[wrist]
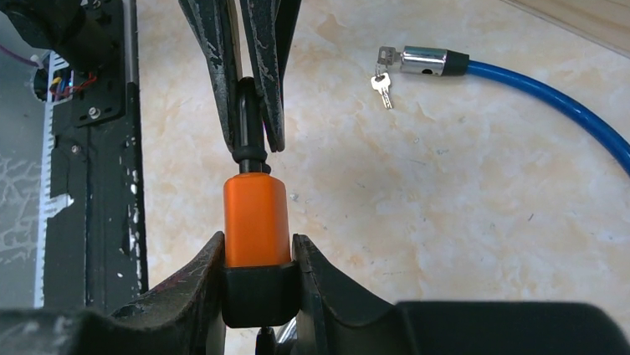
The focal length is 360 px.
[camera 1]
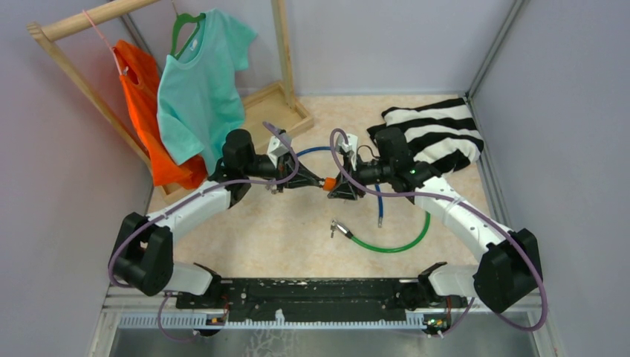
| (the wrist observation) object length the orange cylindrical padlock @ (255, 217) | 26 mm |
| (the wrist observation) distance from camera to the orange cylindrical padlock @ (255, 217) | 100 mm |
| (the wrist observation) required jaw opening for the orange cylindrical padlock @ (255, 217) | 18 mm |
